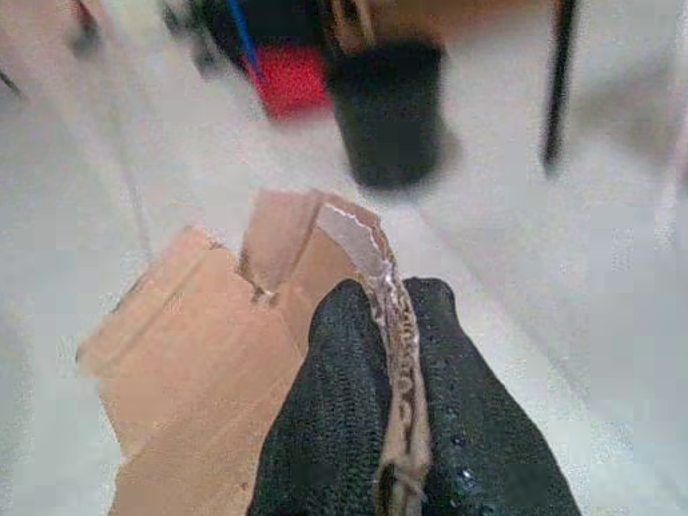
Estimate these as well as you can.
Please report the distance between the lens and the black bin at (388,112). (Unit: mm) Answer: ~1000 millimeters
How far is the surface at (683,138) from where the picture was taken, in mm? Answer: ~1085 millimeters
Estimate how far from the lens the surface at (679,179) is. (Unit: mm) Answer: ~1018 millimeters
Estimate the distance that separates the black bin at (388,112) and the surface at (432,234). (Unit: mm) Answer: ~242 millimeters
